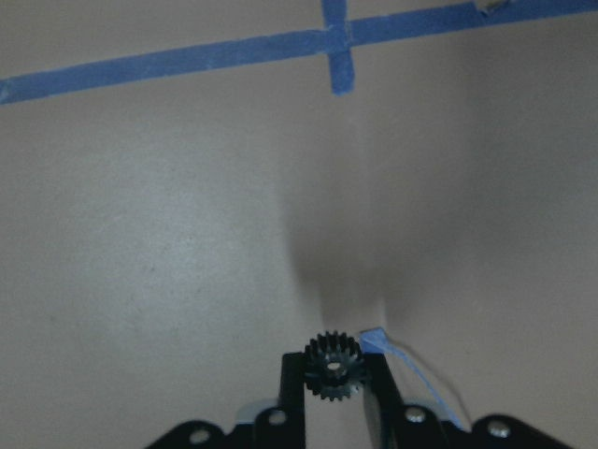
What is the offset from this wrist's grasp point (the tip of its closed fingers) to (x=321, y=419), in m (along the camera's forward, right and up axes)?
(0.040, -0.002, -0.032)

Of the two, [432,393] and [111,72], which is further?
[432,393]

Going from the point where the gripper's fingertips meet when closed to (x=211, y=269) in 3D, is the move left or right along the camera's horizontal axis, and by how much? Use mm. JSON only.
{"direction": "left", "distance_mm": 51}

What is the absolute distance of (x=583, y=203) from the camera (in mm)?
181

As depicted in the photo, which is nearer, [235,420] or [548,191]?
[548,191]

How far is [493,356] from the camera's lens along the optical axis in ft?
0.64

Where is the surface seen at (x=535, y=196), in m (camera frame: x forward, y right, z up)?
(0.181, 0.098, 0.012)

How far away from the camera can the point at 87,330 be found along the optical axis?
19.6 centimetres

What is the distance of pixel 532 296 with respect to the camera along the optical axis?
0.619ft

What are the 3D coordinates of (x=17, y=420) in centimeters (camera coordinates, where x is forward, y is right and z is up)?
(20.5, -13.5, -9.3)

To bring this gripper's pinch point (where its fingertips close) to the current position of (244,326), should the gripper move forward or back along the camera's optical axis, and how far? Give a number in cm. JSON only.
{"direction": "forward", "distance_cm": 3.4}

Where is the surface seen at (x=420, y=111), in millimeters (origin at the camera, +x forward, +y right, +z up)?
(177, 49, 46)

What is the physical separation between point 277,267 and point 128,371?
85 mm

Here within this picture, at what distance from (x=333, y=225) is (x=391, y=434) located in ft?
0.30

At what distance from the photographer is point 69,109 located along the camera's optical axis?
7.08 inches

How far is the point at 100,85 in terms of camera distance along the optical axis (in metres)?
0.18

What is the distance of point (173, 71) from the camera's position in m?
0.18

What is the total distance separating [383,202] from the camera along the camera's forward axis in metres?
0.18

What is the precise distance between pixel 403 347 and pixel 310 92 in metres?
0.12

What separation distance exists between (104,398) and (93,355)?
0.02m

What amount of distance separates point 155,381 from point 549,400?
0.18m

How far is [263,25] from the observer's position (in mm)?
172

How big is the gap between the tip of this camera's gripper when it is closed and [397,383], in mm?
51

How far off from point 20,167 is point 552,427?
0.26m

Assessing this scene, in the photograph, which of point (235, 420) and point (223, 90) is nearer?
point (223, 90)
